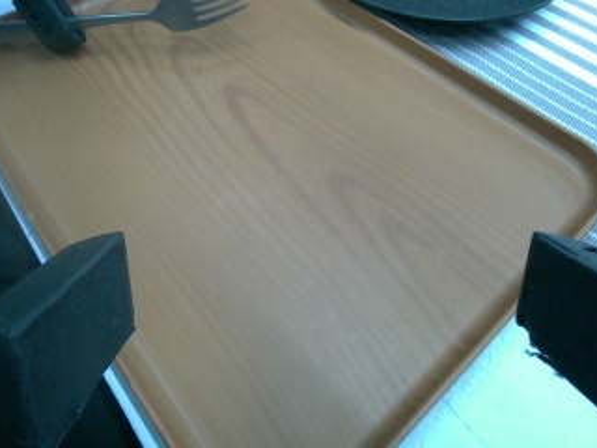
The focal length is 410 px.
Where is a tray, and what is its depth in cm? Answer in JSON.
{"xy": [327, 182], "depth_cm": 23.0}
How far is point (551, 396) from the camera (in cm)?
17.3
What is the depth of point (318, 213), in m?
0.219
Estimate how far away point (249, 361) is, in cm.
17.8
